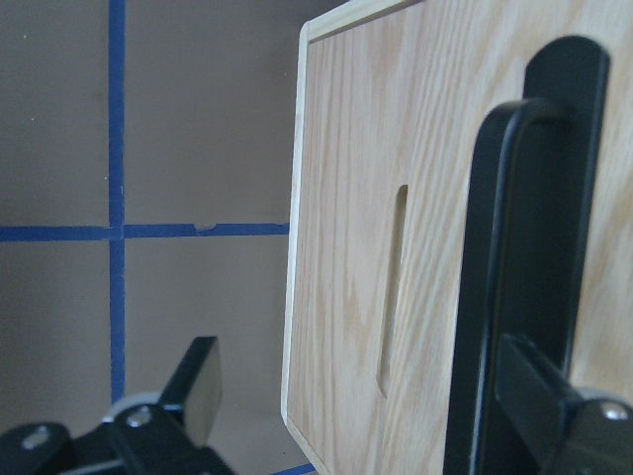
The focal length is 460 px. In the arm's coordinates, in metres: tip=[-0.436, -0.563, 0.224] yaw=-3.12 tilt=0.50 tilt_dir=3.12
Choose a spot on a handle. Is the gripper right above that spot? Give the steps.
Handle: pixel (514, 248)
Where the gripper would land: (206, 231)
Gap right in the image ≈ 0.037 m
Gap up in the image ≈ 0.037 m, after correcting for the viewing angle (in raw pixels, the point is below the landing spot)
Image right, in the arm's axes = (cos(yaw), sin(yaw)) = (cos(-3.12), sin(-3.12)) = (-1.000, -0.022)
Image up, in the arm's axes = (-sin(yaw), cos(yaw)) = (0.022, -1.000)
Move = gap right * image right + gap up * image up = 0.037 * (-1.000, -0.022) + 0.037 * (0.022, -1.000) = (-0.036, -0.038) m
Goal = tip + move = (-0.436, -0.563) + (-0.036, -0.038) = (-0.472, -0.601) m
Length of the move = sqrt((-0.036)^2 + (-0.038)^2) = 0.052 m
Lined up (within 0.02 m)? 0.052 >= 0.02, so no
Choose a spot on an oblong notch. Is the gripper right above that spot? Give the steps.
Oblong notch: pixel (391, 288)
Where the gripper would land: (206, 231)
Gap right in the image ≈ 0.063 m
Gap up in the image ≈ -0.010 m
Image right, in the arm's axes = (cos(yaw), sin(yaw)) = (cos(-3.12), sin(-3.12)) = (-1.000, -0.022)
Image up, in the arm's axes = (-sin(yaw), cos(yaw)) = (0.022, -1.000)
Move = gap right * image right + gap up * image up = 0.063 * (-1.000, -0.022) + (-0.010) * (0.022, -1.000) = (-0.063, 0.009) m
Goal = tip + move = (-0.436, -0.563) + (-0.063, 0.009) = (-0.499, -0.554) m
Length of the move = sqrt((-0.063)^2 + 0.009^2) = 0.064 m
Lined up (within 0.02 m)? 0.064 >= 0.02, so no
